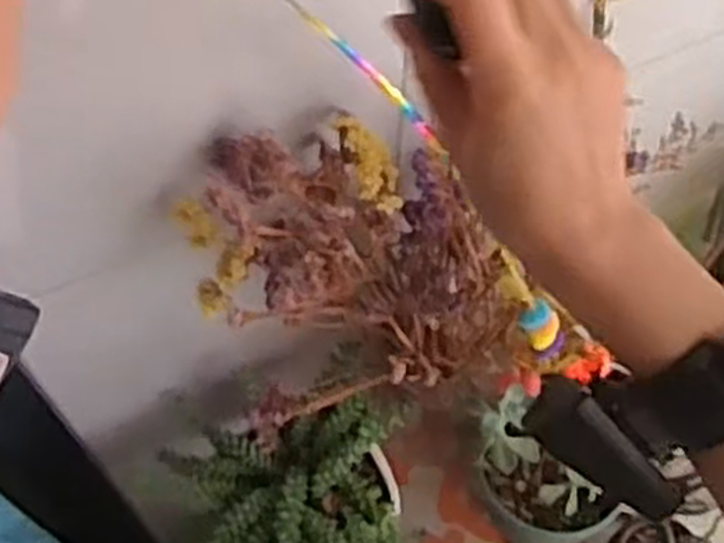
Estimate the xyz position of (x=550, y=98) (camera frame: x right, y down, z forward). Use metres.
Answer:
(0.069, -0.064, 0.378)

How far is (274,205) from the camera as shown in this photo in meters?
0.65

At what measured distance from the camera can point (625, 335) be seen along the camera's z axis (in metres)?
0.40

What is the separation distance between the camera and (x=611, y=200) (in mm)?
400

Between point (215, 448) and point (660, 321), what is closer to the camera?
point (660, 321)

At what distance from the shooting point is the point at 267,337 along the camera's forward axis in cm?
93.3

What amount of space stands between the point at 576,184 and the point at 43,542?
0.75 m

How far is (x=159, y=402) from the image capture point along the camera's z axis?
3.086ft

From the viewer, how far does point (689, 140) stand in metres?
0.71

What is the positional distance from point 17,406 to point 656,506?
2.093 feet

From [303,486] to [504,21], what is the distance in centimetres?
58.0

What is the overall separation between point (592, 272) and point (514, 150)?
0.06 m

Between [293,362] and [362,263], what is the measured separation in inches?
10.36

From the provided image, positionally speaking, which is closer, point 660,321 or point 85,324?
point 660,321

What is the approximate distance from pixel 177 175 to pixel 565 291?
0.33 meters

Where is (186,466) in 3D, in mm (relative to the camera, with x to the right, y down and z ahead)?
(-151, 167, 887)

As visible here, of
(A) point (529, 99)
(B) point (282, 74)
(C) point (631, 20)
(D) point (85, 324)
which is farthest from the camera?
(D) point (85, 324)

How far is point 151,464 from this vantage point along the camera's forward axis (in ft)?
3.11

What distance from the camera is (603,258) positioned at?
15.57 inches

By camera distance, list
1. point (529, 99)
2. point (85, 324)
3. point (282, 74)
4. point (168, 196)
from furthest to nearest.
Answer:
point (85, 324), point (168, 196), point (282, 74), point (529, 99)

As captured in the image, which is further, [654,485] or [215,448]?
[215,448]

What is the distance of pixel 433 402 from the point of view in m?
0.92

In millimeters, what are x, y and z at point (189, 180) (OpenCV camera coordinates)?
(-110, -58, 654)
